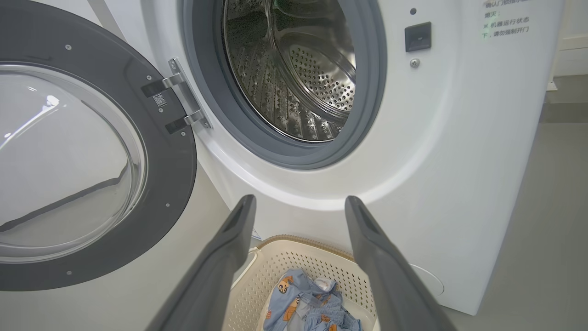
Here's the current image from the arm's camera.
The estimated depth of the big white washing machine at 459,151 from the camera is 23 cm.
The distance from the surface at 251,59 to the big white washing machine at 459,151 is 49 cm.
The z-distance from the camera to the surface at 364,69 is 25 cm.
